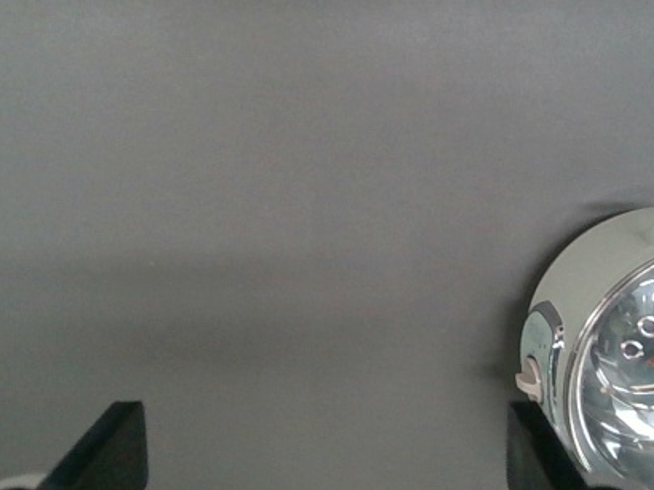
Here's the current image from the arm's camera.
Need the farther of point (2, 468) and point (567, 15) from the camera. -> point (2, 468)
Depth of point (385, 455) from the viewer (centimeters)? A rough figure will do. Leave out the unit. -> 64
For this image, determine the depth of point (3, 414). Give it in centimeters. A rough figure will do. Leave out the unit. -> 65
